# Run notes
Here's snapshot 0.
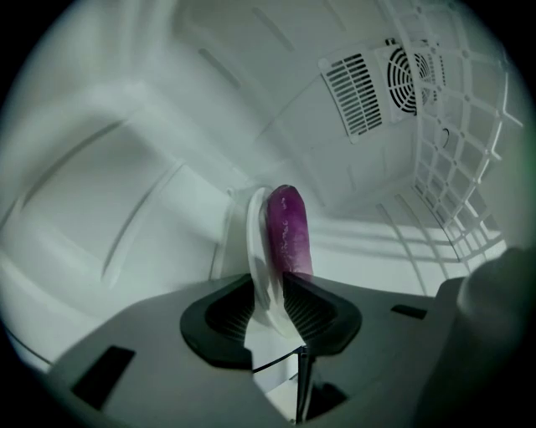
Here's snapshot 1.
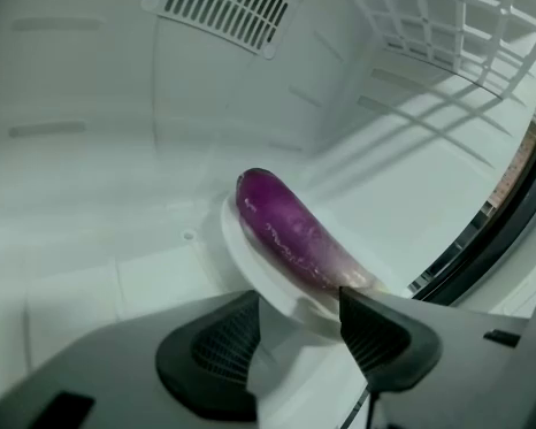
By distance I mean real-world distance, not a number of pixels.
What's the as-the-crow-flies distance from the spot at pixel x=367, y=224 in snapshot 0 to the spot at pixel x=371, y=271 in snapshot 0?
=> The 3D distance between the spot at pixel x=367, y=224 in snapshot 0 and the spot at pixel x=371, y=271 in snapshot 0 comes to 8.1 cm.
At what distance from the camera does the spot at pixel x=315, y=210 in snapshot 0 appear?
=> The depth of the spot at pixel x=315, y=210 in snapshot 0 is 23.4 cm.
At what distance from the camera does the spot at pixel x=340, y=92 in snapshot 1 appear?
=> In camera coordinates, the spot at pixel x=340, y=92 in snapshot 1 has a depth of 18.3 cm.
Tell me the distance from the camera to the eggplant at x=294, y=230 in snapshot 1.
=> The camera sees the eggplant at x=294, y=230 in snapshot 1 at a depth of 10.1 cm.
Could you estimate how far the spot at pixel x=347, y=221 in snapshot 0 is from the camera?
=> From where the picture was taken, the spot at pixel x=347, y=221 in snapshot 0 is about 21.5 cm away.
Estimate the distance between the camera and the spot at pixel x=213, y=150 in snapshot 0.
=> The spot at pixel x=213, y=150 in snapshot 0 sits 13.3 cm from the camera.
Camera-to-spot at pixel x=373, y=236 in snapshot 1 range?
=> The distance between the lens and the spot at pixel x=373, y=236 in snapshot 1 is 19.6 cm.
